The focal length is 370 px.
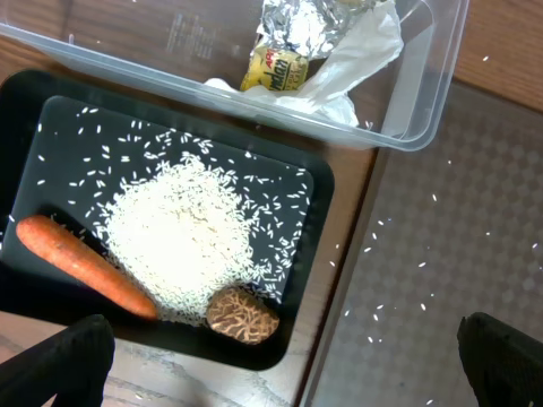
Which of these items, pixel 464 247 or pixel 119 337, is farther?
pixel 464 247

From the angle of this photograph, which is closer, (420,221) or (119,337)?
(119,337)

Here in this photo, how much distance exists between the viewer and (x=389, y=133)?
313mm

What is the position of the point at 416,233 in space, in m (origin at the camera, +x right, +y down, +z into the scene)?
(0.141, 0.029, 0.349)

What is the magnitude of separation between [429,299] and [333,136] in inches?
7.45

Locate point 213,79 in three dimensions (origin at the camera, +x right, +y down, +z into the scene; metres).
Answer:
(-0.049, -0.105, 0.315)

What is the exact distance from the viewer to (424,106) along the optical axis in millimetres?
262

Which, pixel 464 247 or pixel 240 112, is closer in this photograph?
pixel 240 112

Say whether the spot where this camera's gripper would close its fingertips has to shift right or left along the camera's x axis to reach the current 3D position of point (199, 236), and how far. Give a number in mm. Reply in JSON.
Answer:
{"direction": "left", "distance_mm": 68}

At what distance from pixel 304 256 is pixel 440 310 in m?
0.149

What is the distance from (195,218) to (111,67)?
0.142 metres

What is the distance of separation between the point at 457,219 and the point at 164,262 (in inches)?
11.09

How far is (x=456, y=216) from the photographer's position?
0.351 m

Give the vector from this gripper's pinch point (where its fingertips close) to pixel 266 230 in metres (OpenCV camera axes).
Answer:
(-0.008, -0.009, 0.246)

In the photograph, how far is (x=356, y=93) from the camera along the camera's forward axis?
0.342 metres

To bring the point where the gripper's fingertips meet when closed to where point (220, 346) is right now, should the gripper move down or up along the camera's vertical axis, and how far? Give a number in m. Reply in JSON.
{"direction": "down", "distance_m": 0.094}

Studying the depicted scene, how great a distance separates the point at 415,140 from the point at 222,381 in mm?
274

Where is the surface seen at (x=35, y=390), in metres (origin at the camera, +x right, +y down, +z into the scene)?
(-0.044, 0.035, 0.070)

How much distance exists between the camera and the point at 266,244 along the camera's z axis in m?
0.341

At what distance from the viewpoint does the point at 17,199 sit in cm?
32.9

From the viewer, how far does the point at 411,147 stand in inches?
9.94

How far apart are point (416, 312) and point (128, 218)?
285 mm

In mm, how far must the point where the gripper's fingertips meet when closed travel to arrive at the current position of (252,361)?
242

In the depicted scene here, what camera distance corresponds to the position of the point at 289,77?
32.1cm

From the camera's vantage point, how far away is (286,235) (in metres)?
0.342
